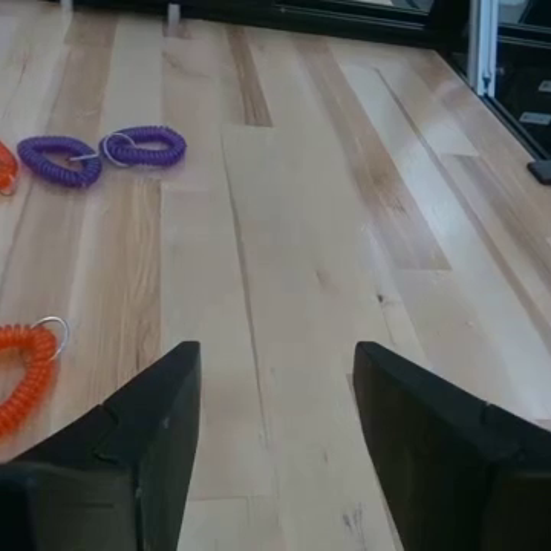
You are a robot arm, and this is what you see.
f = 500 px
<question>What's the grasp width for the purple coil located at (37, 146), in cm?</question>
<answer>5.6 cm</answer>
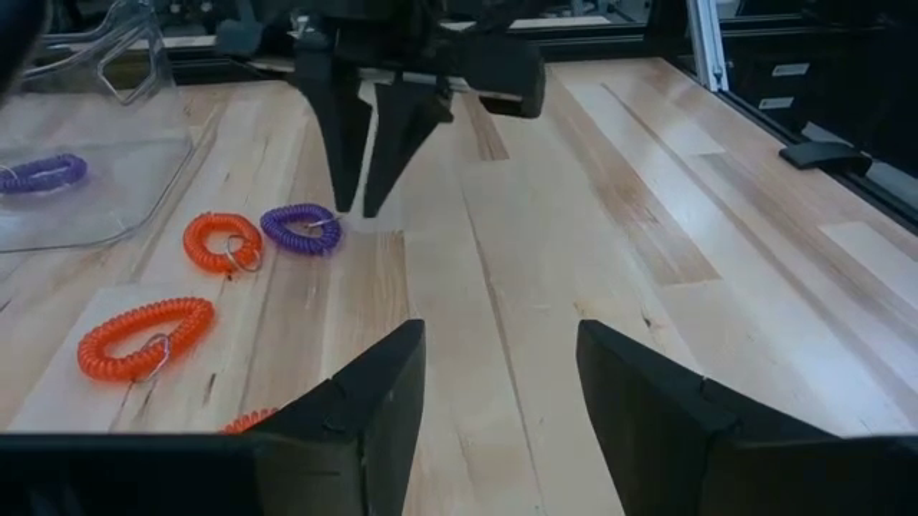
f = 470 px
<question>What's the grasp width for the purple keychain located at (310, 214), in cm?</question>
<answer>4.8 cm</answer>
